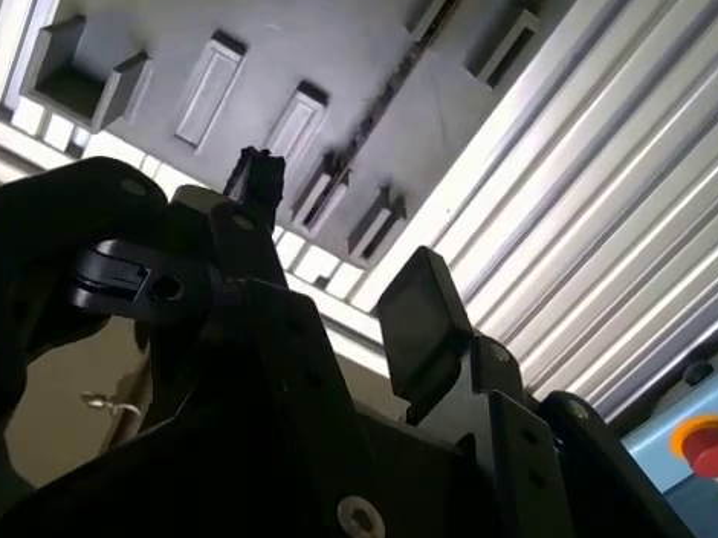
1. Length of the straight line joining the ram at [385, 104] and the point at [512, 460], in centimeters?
Around 24.1 centimeters.
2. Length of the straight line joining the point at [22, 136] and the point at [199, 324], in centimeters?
Around 27.9 centimeters.
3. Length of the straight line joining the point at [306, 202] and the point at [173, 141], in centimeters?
Around 7.7 centimeters.
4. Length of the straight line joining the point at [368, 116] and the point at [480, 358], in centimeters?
Around 21.0 centimeters.
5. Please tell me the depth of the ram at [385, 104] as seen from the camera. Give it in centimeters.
Around 30.1 centimeters.
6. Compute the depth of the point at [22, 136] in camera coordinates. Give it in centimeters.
Around 31.4 centimeters.
